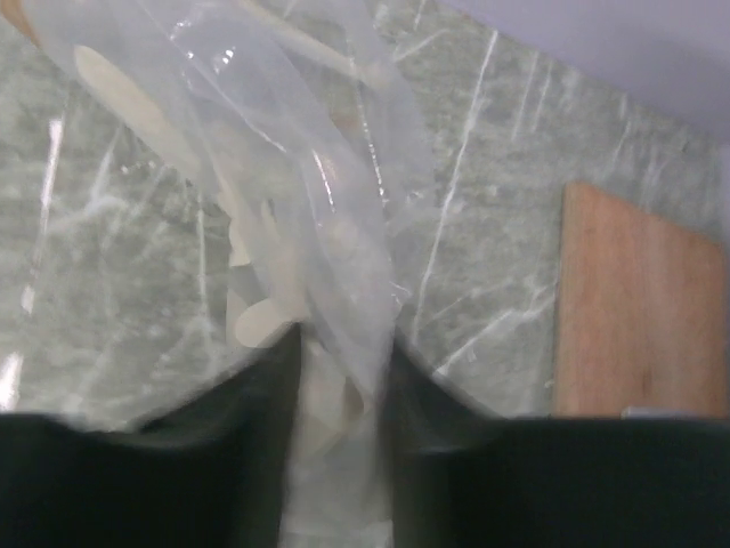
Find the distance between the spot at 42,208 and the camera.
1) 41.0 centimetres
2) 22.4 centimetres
2)
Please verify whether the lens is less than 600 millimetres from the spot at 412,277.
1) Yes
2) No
1)
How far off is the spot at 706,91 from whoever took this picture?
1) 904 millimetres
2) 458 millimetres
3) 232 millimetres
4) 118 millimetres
2)
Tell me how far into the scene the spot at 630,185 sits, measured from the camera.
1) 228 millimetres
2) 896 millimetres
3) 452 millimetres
3)
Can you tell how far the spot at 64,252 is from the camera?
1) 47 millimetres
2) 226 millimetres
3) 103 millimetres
2)
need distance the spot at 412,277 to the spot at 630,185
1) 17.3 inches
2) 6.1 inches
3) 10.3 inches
3)
